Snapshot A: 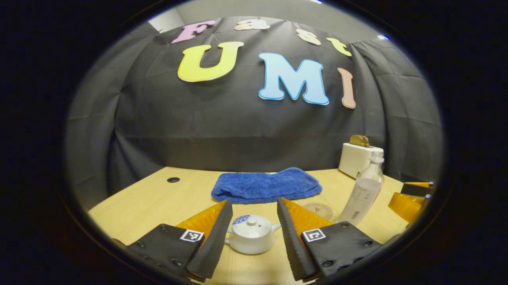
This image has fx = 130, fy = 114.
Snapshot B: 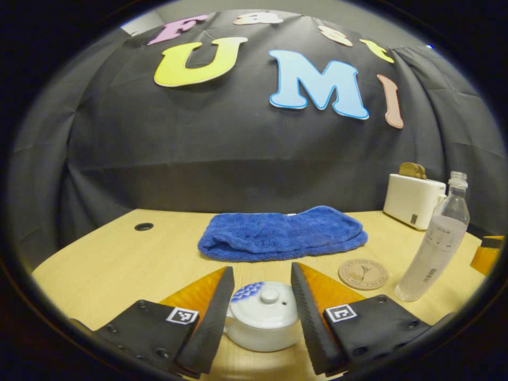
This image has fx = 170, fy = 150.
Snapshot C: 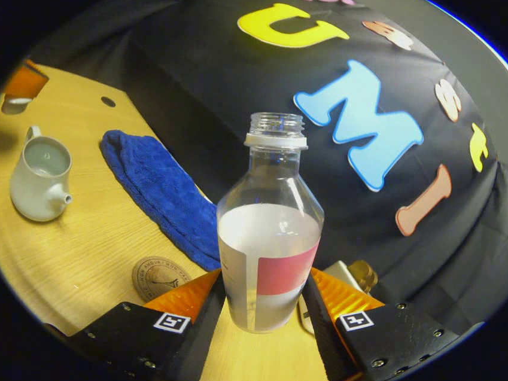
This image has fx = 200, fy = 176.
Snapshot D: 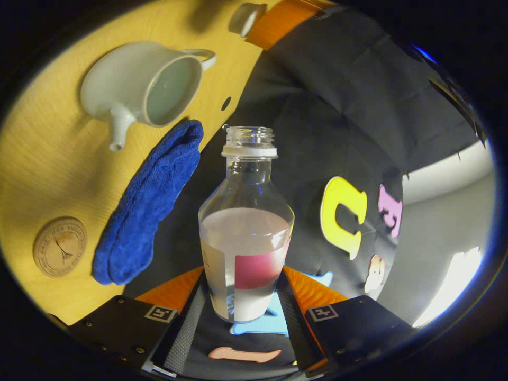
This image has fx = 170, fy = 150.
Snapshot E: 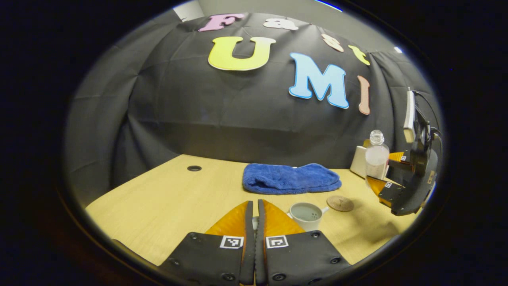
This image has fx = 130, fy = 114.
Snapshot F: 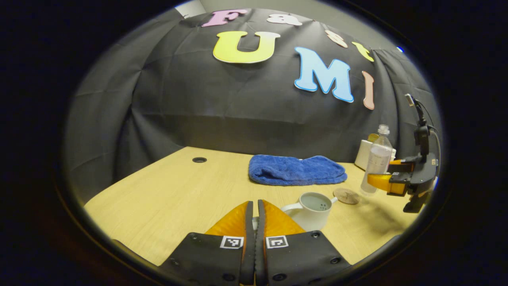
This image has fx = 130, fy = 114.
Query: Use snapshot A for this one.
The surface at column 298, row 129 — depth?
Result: 0.580 m
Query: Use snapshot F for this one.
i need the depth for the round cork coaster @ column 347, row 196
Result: 0.274 m
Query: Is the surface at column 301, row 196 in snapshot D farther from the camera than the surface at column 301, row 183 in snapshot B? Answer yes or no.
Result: Yes
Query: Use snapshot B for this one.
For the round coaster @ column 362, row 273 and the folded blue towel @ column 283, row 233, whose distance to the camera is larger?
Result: The folded blue towel
